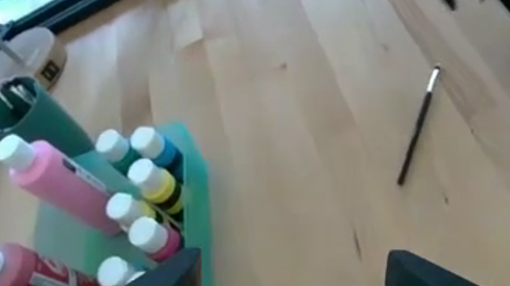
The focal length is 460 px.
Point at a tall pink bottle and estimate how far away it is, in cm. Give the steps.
Pixel: (45, 173)
Edge pixels: (50, 202), (73, 162)
Size in the image = √((73 − 50)² + (202 − 162)²) = 46 px
Real size ≈ 4.5 cm
Depth = focal length × real size / size in the image = 460 × 4.5 / 46 = 45.0 cm
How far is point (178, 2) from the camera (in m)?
0.70
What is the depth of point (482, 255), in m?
0.37
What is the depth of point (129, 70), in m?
0.67
